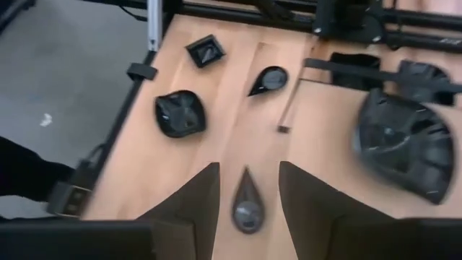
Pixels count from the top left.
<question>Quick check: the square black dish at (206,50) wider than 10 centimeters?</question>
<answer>Nope</answer>
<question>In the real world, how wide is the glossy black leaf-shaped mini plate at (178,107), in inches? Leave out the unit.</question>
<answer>3.2</answer>
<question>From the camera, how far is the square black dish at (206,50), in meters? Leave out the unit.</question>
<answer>0.458</answer>
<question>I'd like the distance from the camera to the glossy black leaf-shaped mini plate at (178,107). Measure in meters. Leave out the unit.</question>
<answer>0.399</answer>
